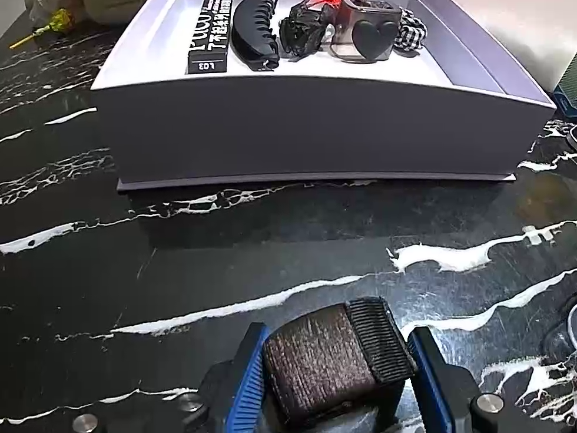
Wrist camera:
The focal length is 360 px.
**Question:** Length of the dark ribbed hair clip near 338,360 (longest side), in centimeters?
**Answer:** 3.9 centimeters

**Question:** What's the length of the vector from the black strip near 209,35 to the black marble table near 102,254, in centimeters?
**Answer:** 16.2 centimeters

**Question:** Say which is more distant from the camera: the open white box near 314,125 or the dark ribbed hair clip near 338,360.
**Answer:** the open white box

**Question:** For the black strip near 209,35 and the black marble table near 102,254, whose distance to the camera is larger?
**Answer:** the black strip

